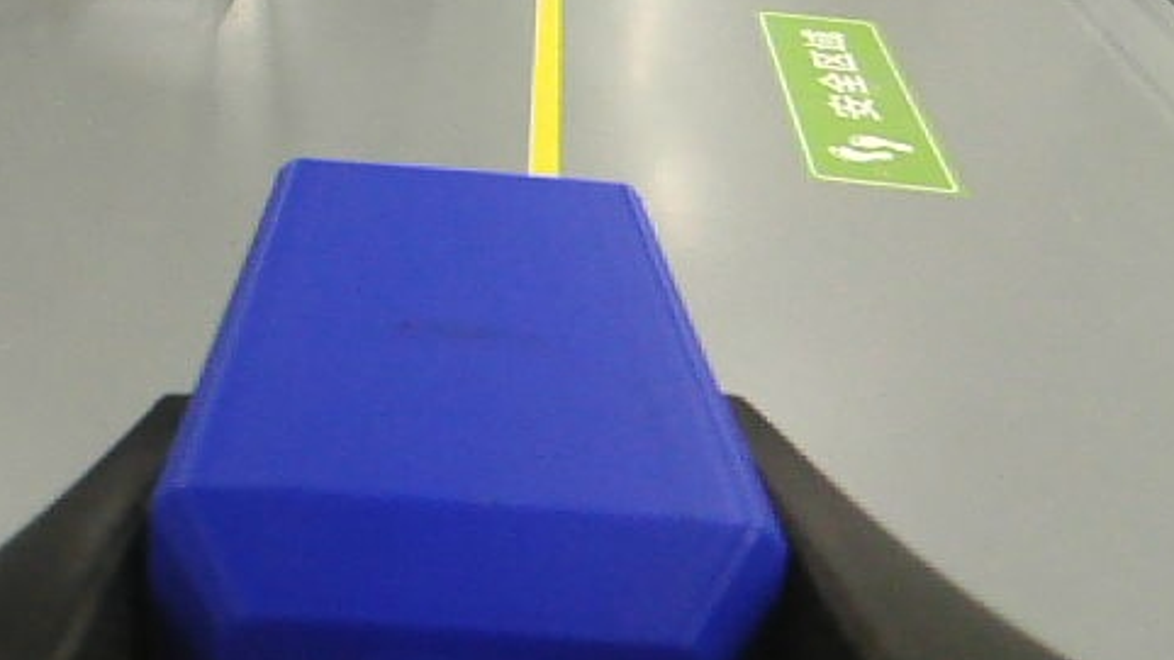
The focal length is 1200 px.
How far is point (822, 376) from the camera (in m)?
1.701
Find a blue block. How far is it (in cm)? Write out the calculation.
Pixel: (466, 527)
Edge pixels: (160, 484), (757, 477)
Apparent span = sqrt((757 - 160)^2 + (484 - 477)^2) = 597 px
True span: about 4.5 cm
Depth = focal length * true span / apparent span = 1200 * 4.5 / 597 = 9.0 cm
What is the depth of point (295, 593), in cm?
8.5
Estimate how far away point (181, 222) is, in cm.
187.8
